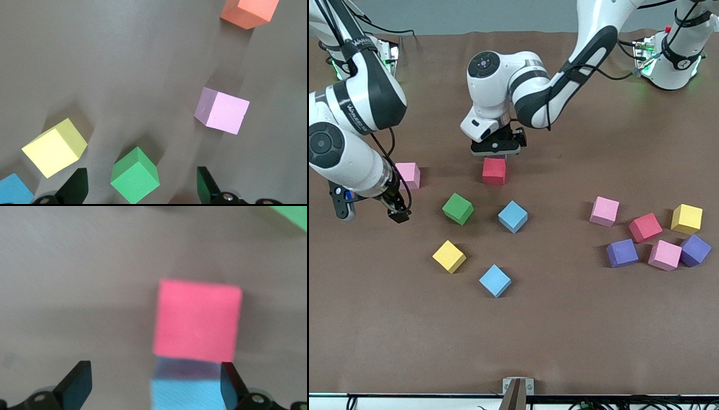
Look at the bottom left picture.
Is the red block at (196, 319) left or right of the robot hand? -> The red block at (196, 319)? right.
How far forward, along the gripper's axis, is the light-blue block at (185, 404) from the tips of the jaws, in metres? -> About 0.010 m.
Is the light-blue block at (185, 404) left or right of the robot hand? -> It's right for the light-blue block at (185, 404).
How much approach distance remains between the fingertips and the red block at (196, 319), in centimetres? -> 1.0 cm along the approach axis.
